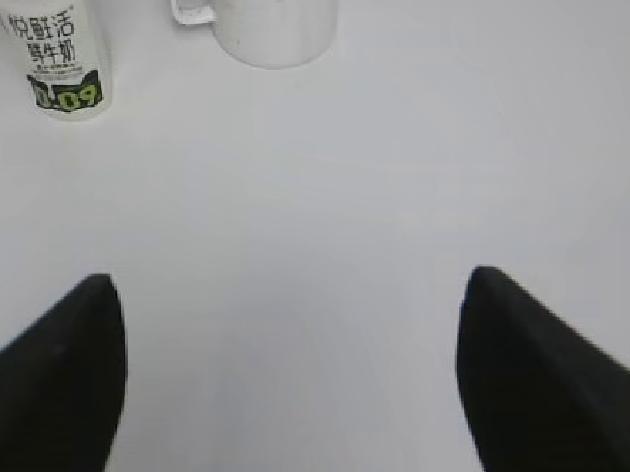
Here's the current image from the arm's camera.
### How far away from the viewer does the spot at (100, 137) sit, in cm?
43.8

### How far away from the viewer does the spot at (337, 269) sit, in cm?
39.4

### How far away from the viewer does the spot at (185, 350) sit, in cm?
36.6

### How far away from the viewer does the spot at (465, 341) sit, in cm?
11.8

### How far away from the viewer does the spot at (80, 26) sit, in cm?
38.6

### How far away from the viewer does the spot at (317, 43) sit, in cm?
47.0

